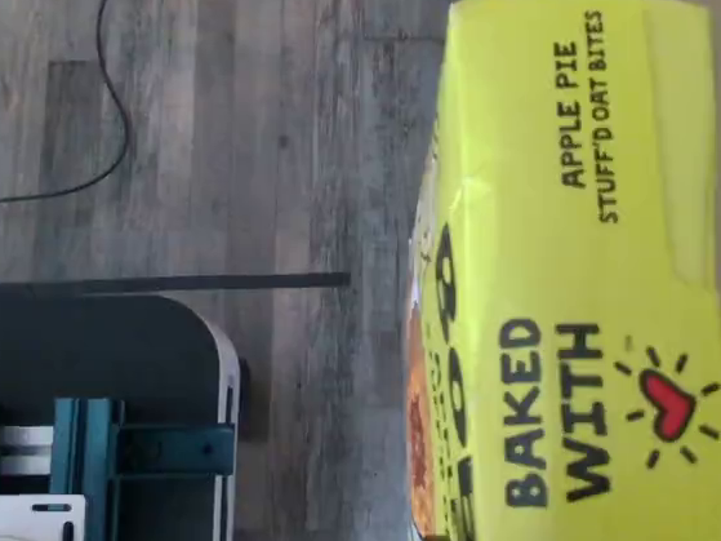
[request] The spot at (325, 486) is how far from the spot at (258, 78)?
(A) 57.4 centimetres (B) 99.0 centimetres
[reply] A
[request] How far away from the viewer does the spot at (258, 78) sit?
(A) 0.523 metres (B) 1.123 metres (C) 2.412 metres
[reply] B
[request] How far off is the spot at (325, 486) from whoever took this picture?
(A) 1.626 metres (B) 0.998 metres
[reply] B
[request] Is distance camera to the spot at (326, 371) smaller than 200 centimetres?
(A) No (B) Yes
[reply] B
